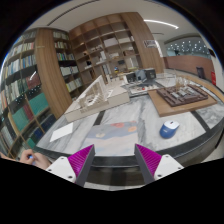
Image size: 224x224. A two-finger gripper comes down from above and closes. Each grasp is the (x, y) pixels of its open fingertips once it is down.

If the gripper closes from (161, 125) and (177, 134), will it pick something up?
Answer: Yes

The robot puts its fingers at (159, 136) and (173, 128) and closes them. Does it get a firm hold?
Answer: No

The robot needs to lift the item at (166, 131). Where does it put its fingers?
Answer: [[158, 128], [176, 135]]

